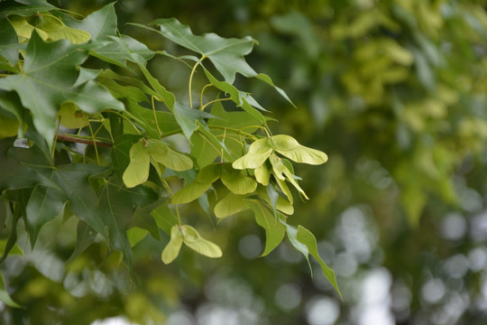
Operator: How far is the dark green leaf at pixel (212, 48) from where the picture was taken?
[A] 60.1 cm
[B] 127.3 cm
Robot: A
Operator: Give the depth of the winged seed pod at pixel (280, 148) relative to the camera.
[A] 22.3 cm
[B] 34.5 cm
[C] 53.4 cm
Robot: C
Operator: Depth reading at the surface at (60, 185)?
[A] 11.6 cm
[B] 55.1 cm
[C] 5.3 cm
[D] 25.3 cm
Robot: B
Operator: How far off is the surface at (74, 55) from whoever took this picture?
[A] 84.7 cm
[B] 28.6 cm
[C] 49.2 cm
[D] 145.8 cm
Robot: C
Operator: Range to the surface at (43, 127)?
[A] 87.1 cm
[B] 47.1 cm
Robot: B
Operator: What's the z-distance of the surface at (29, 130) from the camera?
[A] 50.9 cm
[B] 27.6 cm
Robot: A
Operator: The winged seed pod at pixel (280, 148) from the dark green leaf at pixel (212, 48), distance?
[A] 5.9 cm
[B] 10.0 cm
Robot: B
